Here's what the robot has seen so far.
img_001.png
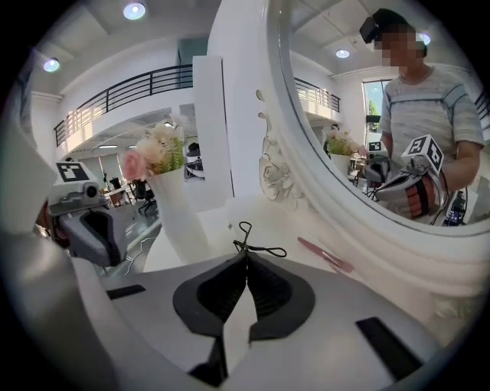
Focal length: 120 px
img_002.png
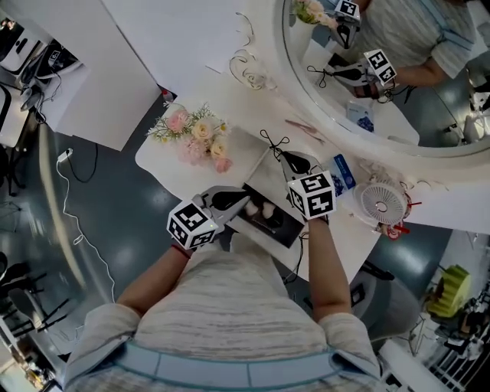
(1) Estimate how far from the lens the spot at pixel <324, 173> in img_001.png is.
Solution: ~17 centimetres
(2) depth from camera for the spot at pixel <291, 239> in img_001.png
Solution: ~21 centimetres
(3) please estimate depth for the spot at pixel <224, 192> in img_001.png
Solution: ~112 centimetres
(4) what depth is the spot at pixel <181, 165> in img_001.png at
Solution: ~20 centimetres
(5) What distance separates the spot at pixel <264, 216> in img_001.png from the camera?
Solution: ~29 centimetres
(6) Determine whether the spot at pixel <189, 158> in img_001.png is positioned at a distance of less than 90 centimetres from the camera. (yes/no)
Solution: no
